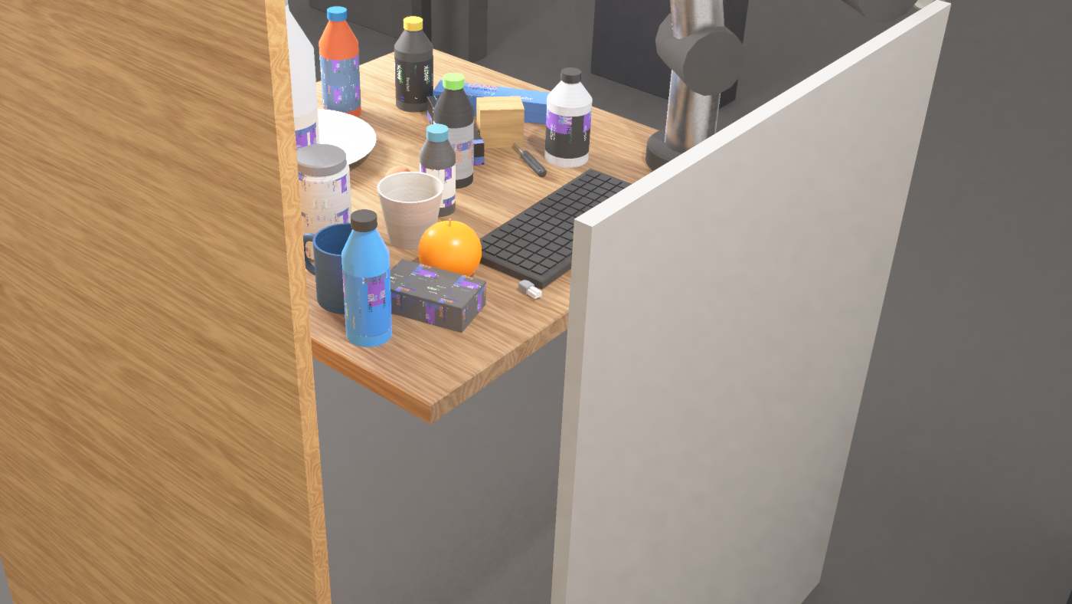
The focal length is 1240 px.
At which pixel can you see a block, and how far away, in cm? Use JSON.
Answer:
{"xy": [500, 121], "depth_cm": 190.9}

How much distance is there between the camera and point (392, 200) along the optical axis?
1.619m

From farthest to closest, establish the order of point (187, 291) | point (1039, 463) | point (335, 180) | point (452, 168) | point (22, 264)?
point (1039, 463) → point (452, 168) → point (335, 180) → point (22, 264) → point (187, 291)

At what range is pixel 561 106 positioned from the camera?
183.5 centimetres

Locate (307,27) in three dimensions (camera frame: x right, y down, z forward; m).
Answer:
(-0.795, -0.952, 4.324)

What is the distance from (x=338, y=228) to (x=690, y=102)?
575 millimetres

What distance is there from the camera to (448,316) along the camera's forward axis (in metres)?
1.506

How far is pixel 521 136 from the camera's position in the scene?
6.329 ft

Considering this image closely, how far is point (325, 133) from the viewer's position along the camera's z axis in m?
1.944

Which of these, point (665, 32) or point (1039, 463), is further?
point (1039, 463)

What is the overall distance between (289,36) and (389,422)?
43.84 inches

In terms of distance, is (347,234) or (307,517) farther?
(347,234)

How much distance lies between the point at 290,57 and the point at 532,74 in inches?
98.92

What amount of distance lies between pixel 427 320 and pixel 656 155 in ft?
1.709

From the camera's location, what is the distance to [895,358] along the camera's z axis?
110.13 inches

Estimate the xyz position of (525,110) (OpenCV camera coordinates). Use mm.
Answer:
(-17, -308, 2003)

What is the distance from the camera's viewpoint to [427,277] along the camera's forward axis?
5.069ft

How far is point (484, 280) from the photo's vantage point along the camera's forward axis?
1614mm
